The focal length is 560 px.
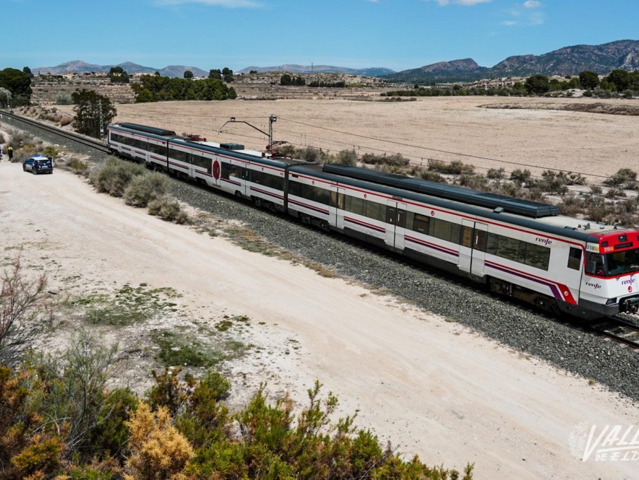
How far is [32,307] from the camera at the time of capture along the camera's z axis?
15.3 meters

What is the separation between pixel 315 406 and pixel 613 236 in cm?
905

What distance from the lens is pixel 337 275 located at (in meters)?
19.6

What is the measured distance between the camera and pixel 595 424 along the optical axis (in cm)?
1104

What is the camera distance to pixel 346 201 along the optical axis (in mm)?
22866

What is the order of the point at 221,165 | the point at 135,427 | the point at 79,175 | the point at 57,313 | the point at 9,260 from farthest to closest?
the point at 79,175 → the point at 221,165 → the point at 9,260 → the point at 57,313 → the point at 135,427

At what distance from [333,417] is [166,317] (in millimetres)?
6546

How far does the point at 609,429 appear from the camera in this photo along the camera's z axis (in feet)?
35.8

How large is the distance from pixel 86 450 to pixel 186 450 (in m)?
2.06

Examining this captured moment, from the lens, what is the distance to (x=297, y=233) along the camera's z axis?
24714 mm

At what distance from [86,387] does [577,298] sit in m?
12.2

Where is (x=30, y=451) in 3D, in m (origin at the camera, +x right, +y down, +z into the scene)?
(-3.46, 2.52, 6.65)

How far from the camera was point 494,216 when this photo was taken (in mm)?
16873

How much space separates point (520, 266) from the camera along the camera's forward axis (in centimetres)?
1625

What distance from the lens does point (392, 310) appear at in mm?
16543

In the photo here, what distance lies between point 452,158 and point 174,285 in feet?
129

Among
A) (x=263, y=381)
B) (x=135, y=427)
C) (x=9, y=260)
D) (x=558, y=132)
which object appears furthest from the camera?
(x=558, y=132)

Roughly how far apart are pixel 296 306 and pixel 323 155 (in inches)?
1402

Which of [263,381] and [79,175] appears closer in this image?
[263,381]

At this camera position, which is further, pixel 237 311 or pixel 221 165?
pixel 221 165

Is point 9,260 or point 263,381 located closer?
point 263,381

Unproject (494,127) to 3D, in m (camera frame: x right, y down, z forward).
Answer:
(21.78, -14.03, 69.74)

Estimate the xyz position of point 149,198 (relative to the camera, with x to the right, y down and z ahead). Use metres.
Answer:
(-9.17, -2.21, 29.95)
